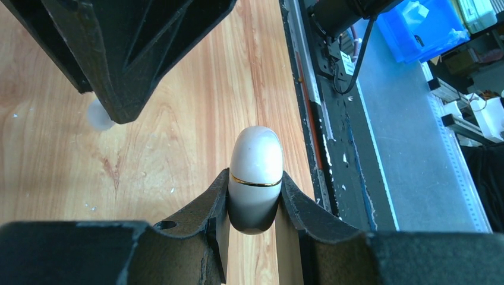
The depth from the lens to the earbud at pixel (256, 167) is 3.9 in.
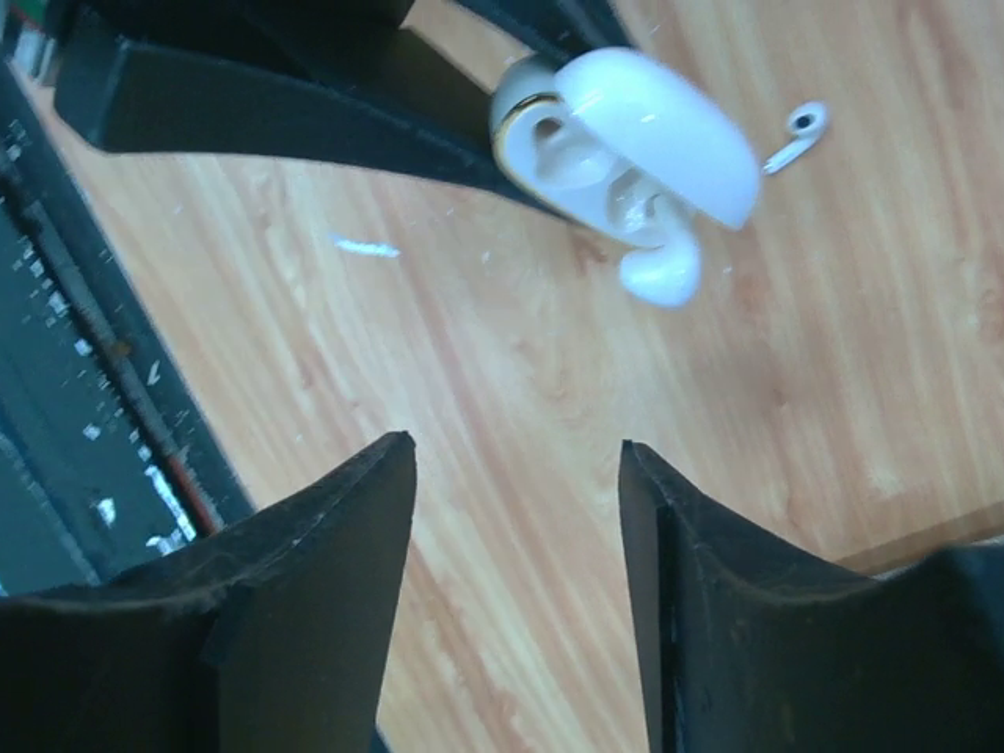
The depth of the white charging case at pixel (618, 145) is 5.0 in.
